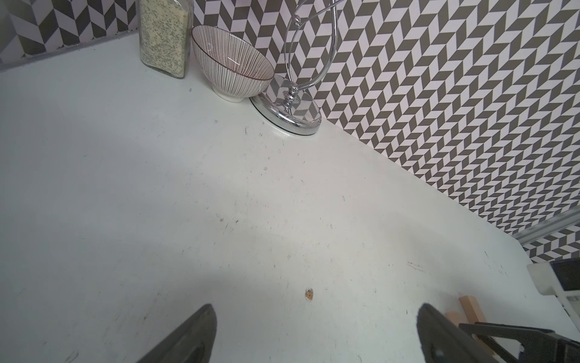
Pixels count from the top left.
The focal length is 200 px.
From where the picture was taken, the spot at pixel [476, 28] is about 37.5cm away.
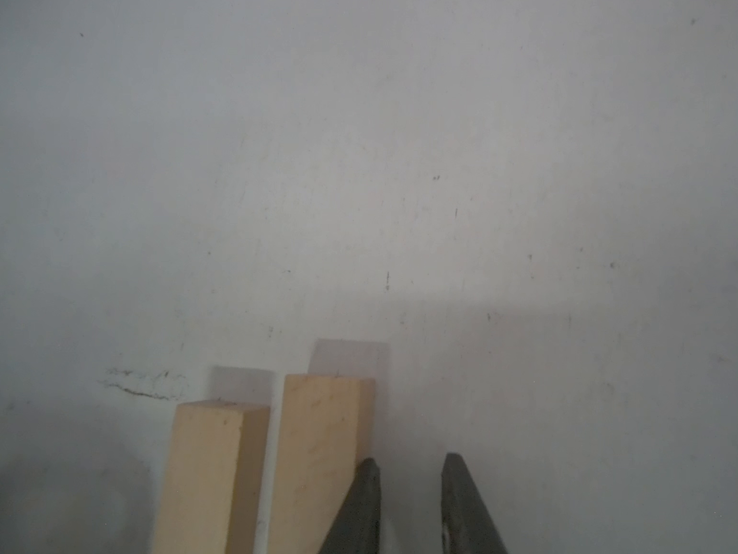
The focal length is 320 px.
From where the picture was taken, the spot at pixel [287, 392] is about 10.1cm away.
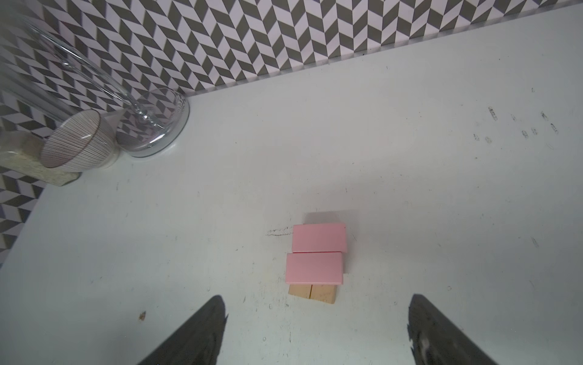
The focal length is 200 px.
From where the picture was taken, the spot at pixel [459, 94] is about 27.2cm away.
